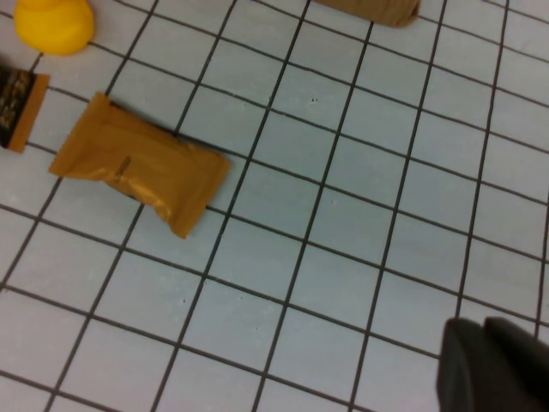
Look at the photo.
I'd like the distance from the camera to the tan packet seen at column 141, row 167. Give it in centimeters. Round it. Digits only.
29
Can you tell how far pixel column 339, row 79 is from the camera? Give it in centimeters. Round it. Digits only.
36
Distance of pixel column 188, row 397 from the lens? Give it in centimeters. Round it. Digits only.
27
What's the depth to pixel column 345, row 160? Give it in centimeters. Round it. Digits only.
33
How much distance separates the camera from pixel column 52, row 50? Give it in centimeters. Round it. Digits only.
32
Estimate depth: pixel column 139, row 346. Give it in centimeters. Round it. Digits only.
27
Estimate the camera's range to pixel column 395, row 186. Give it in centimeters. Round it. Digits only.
33
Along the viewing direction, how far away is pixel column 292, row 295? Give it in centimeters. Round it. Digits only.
30
